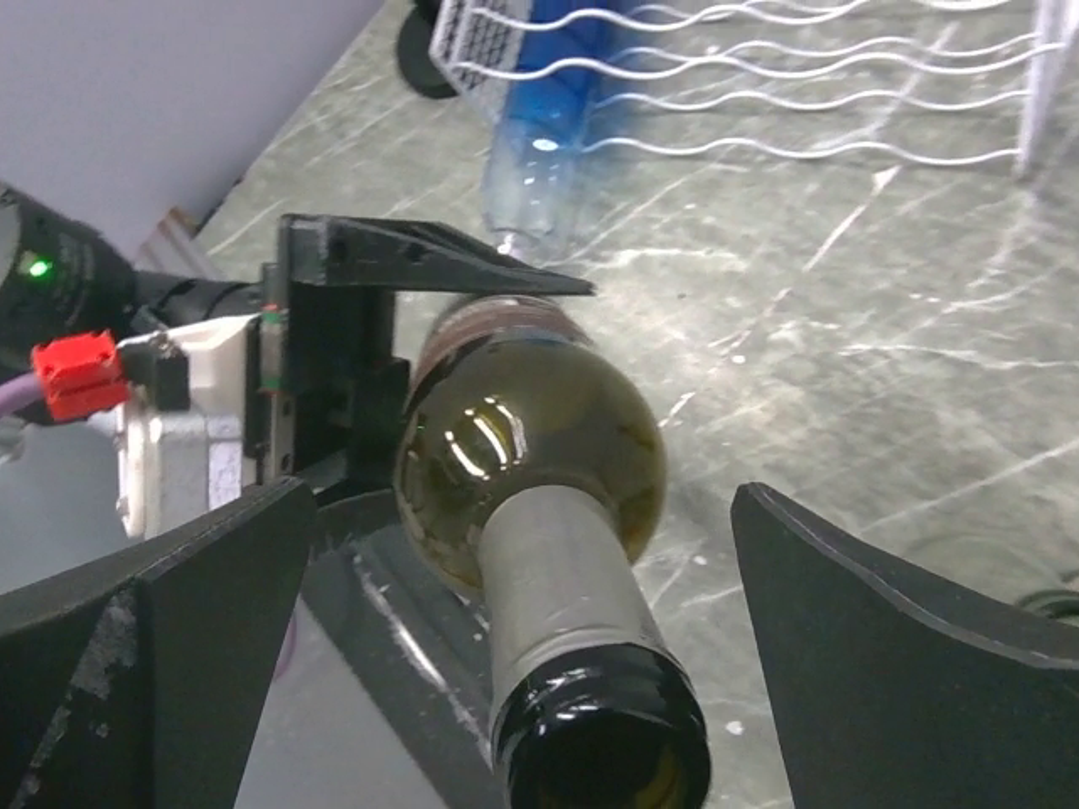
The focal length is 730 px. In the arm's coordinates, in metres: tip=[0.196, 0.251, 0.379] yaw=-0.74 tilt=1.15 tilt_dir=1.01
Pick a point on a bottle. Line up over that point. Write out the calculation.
Bottle: at (530, 472)
Spot straight below the gripper: (519, 493)
Offset right in the image: about -0.003 m
Offset up in the image: about 0.007 m
Image right, in the arm's axes = (cos(yaw), sin(yaw)) = (cos(-0.74), sin(-0.74)) = (0.738, -0.674)
Image up, in the arm's axes = (-sin(yaw), cos(yaw)) = (0.674, 0.738)
Move = offset right * image right + offset up * image up = -0.003 * (0.738, -0.674) + 0.007 * (0.674, 0.738) = (0.003, 0.007) m
Target = tip + move = (0.196, 0.251) + (0.003, 0.007) = (0.199, 0.258) m
Distance to move = sqrt(0.003^2 + 0.007^2) = 0.008 m
Lined up before the move (within 0.02 m)? 0.008 < 0.02, so yes
